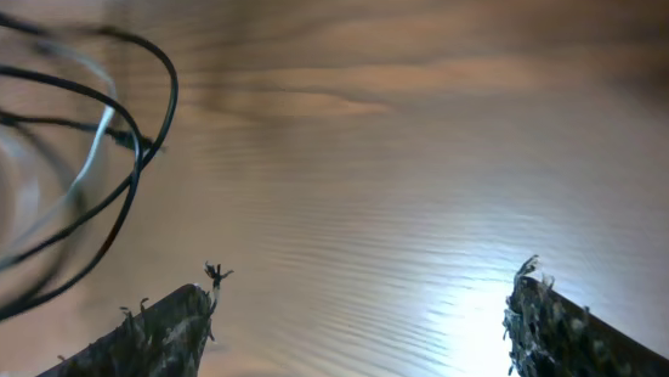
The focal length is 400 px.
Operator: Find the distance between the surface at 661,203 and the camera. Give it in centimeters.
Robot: Around 14.5cm
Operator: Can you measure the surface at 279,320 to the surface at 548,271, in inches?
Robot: Around 7.3in
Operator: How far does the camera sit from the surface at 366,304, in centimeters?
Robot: Around 23.8cm
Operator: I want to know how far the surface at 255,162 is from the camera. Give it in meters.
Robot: Around 0.281m
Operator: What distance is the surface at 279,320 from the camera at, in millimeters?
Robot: Around 288mm
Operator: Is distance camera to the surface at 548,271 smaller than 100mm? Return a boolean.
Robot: False
